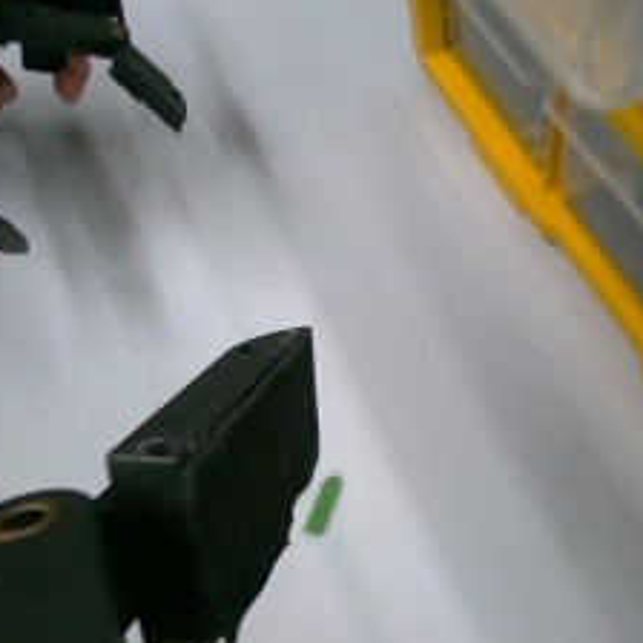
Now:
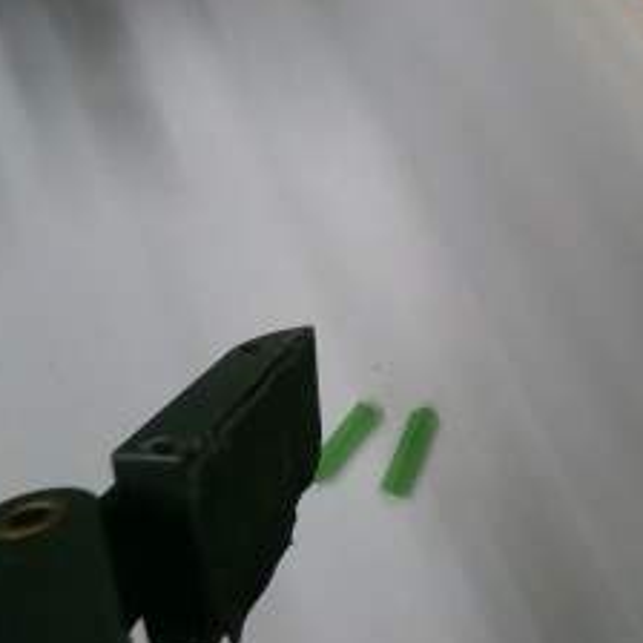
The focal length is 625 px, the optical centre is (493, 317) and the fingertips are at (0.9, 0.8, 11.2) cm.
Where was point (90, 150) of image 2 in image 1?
[111, 314]
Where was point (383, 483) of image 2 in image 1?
[305, 527]
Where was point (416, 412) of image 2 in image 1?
[327, 479]
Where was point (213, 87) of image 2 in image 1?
[195, 263]
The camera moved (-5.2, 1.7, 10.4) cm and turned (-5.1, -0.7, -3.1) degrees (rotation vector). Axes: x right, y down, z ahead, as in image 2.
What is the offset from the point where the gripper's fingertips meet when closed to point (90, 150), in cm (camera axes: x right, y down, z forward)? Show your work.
Match in image 1: (111, 314)
Lens distortion: small
Without the rotation = (111, 314) rotated by (5.1, 0.7, 3.1) degrees = (121, 238)
Parallax in y = 238 - 150 = 88 px
Pixels from centre = 238 - 317 = -79 px
Depth = (focal length · move down - pixels from centre · move ahead) / parallax = (625 · 1.7 - (-79) · 10.4) / 88 = (1062.5 - (-821.6)) / 88 = 1884.1 / 88 = 21.4 cm
Right of the camera ≈ -14.0 cm
Down from the camera ≈ -5.8 cm
From the fingertips = (right, down, depth) - fingertips = (-14.0, -5.8, 21.4) - (0.9, 0.8, 11.2) = (-14.9, -6.6, 10.2) cm
Would the fingertips close on that exact spot? no
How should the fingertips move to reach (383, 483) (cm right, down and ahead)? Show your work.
Match in image 1: (305, 527)
Lens distortion: small
Without the rotation = (305, 527) rotated by (5.1, 0.7, 3.1) degrees = (309, 456)
Parallax in x = 309 - 383 = -74 px
Pixels from centre = 309 - 493 = -184 px
Depth = (focal length · move right - pixels from centre · move ahead) / parallax = (625 · (-5.2) - (-184) · 10.4) / (-74) = (-3250 - (-1913.6)) / (-74) = -1336.4 / (-74) = 18.1 cm
Right of the camera = (x - centre x) · depth / focal length = (383 - 493) · 18.1 / 625 = -3.2 cm
Down from the camera = (y - centre y) · depth / focal length = (483 - 317) · 18.1 / 625 = 4.8 cm
From the fingertips = (right, down, depth) - fingertips = (-3.2, 4.8, 18.1) - (0.9, 0.8, 11.2) = (-4.1, 4.0, 6.9) cm
Would the fingertips close on that exact spot? no
